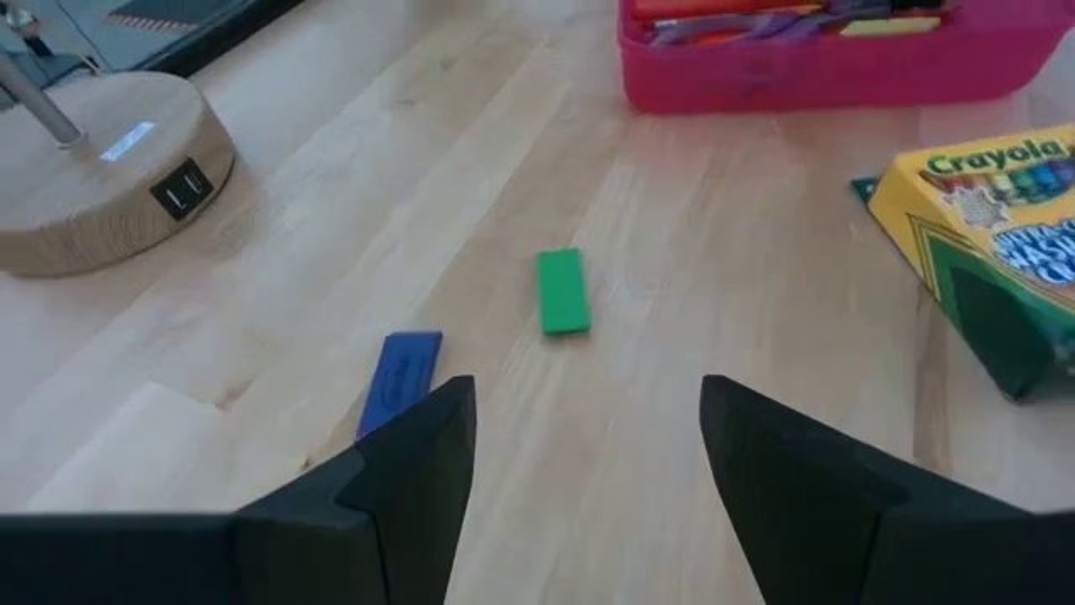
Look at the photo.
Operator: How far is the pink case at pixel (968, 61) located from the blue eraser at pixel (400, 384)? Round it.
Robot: Around 0.30 metres.
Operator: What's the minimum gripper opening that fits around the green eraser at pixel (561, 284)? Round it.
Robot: The green eraser at pixel (561, 284): about 0.02 metres.
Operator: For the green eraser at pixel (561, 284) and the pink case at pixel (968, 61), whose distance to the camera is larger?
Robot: The pink case.
